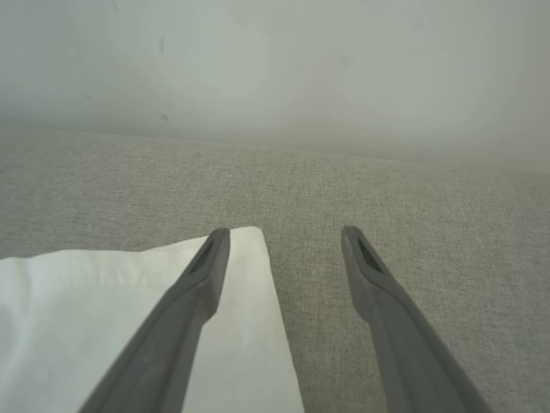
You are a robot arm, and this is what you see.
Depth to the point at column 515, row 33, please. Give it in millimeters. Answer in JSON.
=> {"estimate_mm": 223}
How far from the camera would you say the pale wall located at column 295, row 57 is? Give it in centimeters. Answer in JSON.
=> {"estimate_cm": 27.9}
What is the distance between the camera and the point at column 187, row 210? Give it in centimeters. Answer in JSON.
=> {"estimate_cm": 16.7}
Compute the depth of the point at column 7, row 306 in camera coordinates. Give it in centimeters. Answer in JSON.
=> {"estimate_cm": 13.2}
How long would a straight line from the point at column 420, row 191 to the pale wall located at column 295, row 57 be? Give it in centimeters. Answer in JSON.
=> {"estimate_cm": 18.7}
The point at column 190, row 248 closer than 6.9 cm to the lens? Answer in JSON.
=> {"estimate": false}
